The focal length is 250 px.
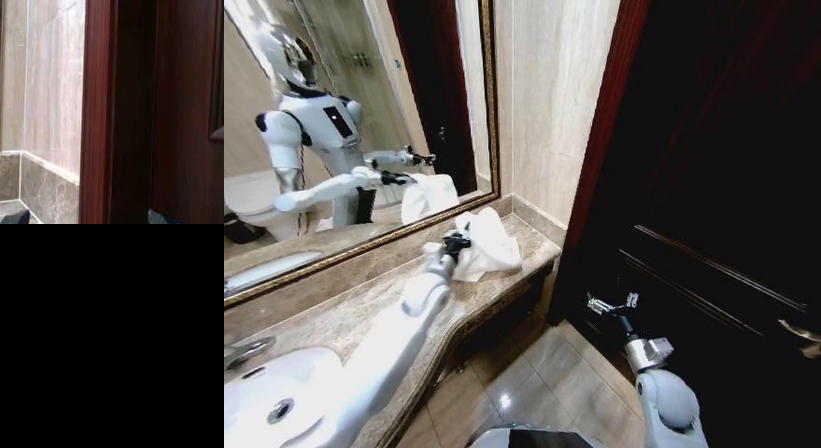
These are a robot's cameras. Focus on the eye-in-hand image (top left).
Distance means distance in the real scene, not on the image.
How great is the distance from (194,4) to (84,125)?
0.24 m

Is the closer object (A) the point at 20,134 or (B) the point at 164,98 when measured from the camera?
(B) the point at 164,98

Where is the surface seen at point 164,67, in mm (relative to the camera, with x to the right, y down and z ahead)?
(94, -61, 487)

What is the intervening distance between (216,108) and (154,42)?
0.504 ft

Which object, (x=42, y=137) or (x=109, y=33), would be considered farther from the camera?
(x=42, y=137)

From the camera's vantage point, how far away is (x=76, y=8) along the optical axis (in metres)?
0.56

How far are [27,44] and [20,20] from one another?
0.06 meters

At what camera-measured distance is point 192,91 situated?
443 millimetres

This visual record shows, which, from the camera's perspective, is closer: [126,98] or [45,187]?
[126,98]

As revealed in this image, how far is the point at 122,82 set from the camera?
45.6 centimetres

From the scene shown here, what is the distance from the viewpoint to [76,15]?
56.3cm

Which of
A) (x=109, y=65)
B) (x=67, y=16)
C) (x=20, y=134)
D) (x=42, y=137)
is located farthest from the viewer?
(x=20, y=134)

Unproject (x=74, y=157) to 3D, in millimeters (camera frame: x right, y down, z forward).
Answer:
(-83, 74, 539)

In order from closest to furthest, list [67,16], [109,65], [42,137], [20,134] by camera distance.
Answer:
[109,65] → [67,16] → [42,137] → [20,134]

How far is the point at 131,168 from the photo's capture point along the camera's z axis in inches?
18.42

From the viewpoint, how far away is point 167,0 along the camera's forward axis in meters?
0.49

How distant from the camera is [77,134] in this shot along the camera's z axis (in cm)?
53.2

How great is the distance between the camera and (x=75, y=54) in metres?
0.56

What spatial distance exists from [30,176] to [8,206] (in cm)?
9.9

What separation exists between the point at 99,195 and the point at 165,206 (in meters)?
0.12

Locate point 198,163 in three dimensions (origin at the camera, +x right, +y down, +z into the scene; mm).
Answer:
(139, 64, 425)

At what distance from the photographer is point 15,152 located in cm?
76.4

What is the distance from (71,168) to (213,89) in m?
0.30
